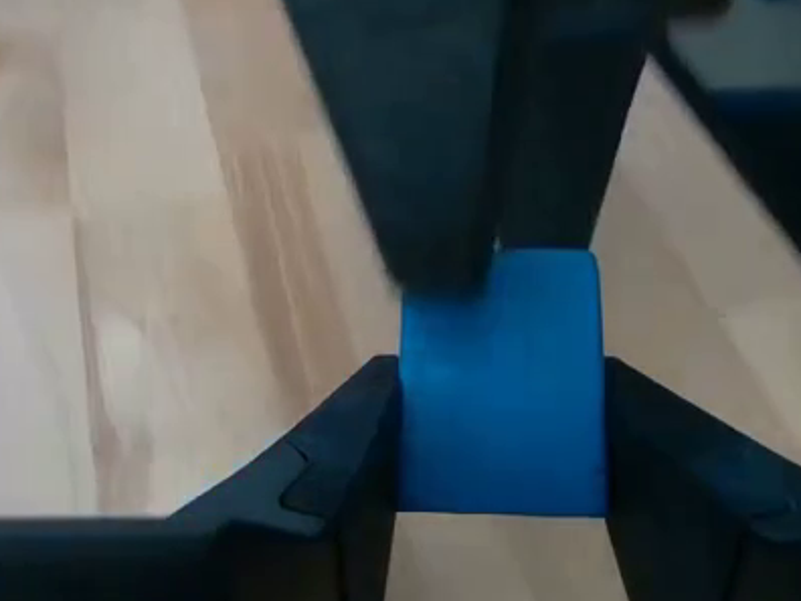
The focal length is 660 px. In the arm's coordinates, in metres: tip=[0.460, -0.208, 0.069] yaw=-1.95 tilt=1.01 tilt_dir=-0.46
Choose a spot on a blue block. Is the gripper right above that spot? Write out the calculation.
Blue block: pixel (502, 383)
Going straight down, the gripper lands at: (493, 398)
Error right in the image ≈ -0.002 m
Error up in the image ≈ -0.006 m (measured parallel to the ground, though from here the point appears above the landing spot)
Image right, in the arm's axes = (cos(yaw), sin(yaw)) = (cos(-1.95), sin(-1.95)) = (-0.370, -0.929)
Image up, in the arm's axes = (-sin(yaw), cos(yaw)) = (0.929, -0.370)
Move = error right · image right + error up · image up = -0.002 · (-0.370, -0.929) + (-0.006) · (0.929, -0.370) = (-0.005, 0.004) m
New position = tip + move = (0.460, -0.208) + (-0.005, 0.004) = (0.455, -0.204) m
Length of the move = √((-0.005)² + 0.004²) = 0.006 m
Lined up (within 0.02 m)? 0.006 < 0.02, so yes
